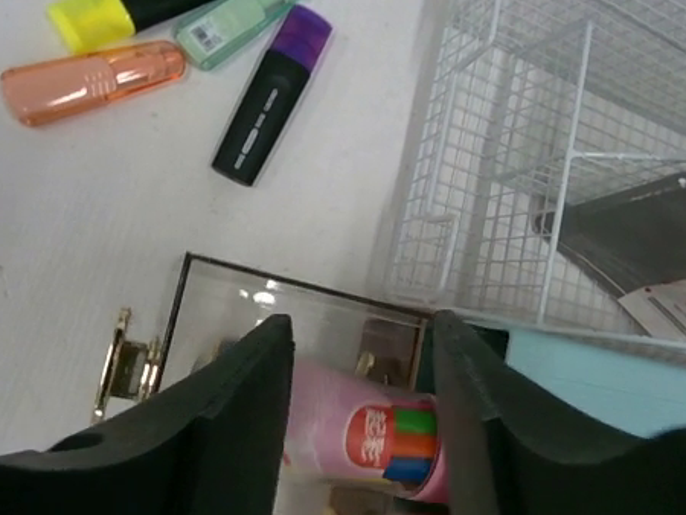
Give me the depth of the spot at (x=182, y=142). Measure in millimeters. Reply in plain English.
The spot at (x=182, y=142) has a depth from the camera of 325 mm.

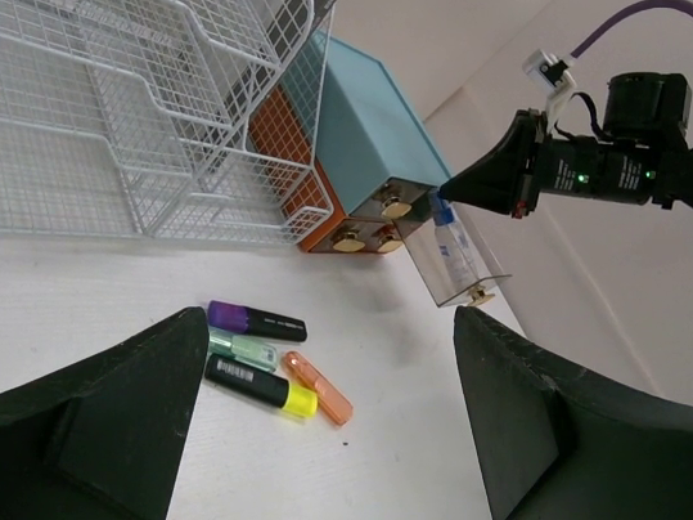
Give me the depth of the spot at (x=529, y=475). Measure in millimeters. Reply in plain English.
The spot at (x=529, y=475) has a depth from the camera of 88 mm.

